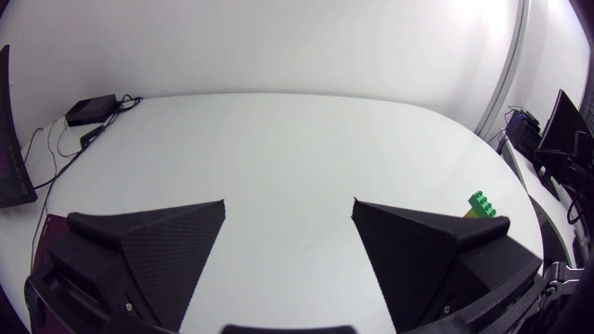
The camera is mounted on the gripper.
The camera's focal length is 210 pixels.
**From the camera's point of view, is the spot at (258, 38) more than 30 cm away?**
yes

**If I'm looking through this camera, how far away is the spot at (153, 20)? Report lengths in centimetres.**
around 48 cm

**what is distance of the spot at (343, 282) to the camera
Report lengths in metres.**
around 0.28 m

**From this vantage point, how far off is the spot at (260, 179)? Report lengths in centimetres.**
around 43 cm

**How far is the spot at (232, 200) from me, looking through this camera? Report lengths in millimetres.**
around 380 mm

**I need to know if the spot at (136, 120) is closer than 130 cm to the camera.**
yes

